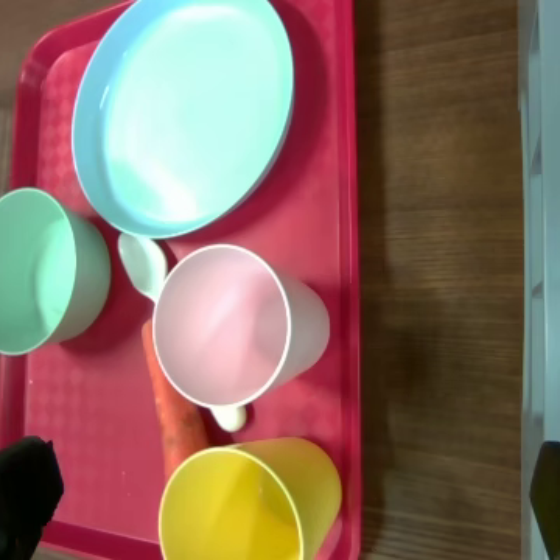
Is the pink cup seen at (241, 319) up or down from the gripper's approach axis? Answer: Down.
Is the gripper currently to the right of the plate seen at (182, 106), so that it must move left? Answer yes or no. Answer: Yes.
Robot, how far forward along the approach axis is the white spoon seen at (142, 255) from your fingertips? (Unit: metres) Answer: Approx. 0.258 m.
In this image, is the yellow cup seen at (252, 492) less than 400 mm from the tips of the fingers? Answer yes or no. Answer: Yes.
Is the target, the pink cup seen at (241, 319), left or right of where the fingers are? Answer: Left.
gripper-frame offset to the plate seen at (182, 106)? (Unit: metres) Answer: Left by 0.080 m, up by 0.033 m and forward by 0.310 m.
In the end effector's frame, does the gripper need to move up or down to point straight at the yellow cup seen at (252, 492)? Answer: Down.
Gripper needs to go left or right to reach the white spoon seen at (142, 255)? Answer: Left.
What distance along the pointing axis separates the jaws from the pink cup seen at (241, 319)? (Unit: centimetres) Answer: Approx. 19.3 cm.
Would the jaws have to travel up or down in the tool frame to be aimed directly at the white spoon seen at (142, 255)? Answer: Down.
